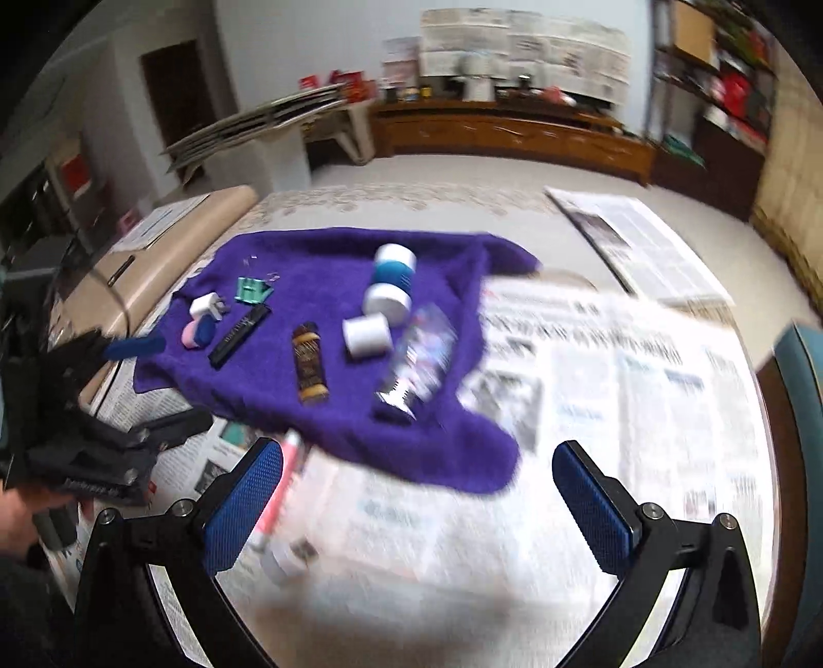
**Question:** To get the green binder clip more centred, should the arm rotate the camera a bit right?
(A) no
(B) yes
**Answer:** A

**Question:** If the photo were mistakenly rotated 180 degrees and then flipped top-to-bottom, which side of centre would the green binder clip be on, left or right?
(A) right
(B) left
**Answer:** A

